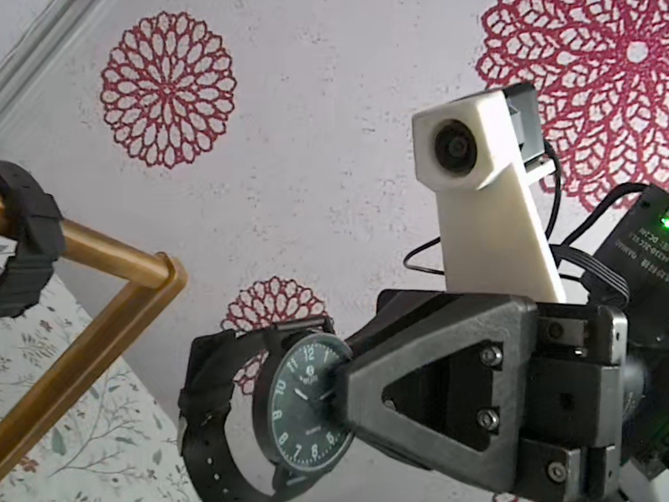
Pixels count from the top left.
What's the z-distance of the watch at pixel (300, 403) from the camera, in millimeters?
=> Close to 162 mm.
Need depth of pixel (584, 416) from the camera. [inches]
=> Looks like 8.0 in.
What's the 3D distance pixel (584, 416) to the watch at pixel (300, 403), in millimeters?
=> Somewhere around 107 mm.
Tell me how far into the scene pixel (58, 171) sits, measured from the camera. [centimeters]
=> Depth: 83.6 cm.
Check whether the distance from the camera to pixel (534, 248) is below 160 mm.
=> no
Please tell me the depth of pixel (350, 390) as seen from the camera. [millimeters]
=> I'd say 168 mm.
